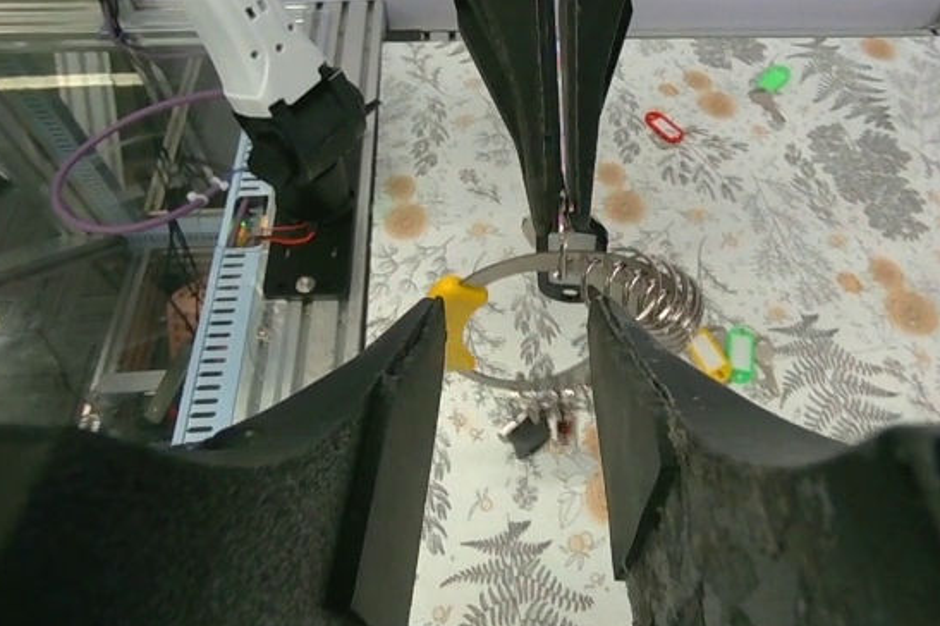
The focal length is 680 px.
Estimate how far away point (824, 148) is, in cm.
68.9
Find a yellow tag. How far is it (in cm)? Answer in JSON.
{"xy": [459, 296], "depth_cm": 20.9}
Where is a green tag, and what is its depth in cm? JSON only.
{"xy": [774, 79], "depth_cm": 74.5}
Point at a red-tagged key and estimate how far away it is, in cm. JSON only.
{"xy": [659, 122], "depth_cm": 69.7}
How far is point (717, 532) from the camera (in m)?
0.056
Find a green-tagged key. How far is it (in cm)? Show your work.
Pixel: (739, 339)
Edge pixels: (741, 327), (741, 382)
Size in the image = 382 - 327 = 55 px
Real size ≈ 4.6 cm
Distance from the camera = focal length * real size / size in the image = 680 * 4.6 / 55 = 56.9 cm
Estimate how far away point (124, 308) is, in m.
0.552
